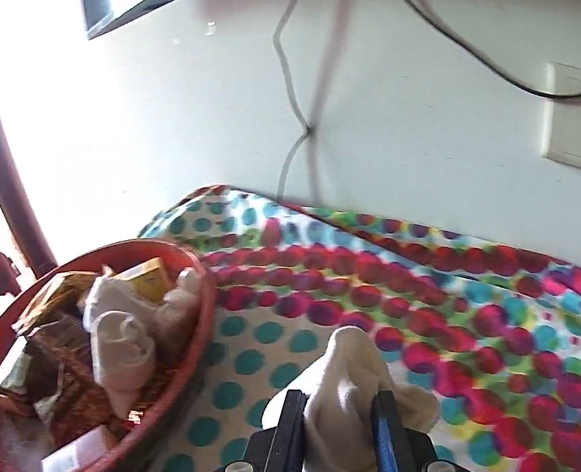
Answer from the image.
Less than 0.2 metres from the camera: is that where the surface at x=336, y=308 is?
No

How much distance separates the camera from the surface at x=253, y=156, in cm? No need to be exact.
47 centimetres

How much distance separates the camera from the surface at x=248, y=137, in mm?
455 millimetres

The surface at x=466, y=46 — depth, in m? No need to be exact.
0.25 metres

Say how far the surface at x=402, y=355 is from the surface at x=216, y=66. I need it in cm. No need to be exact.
40 centimetres

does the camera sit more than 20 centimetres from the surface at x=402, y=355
Yes

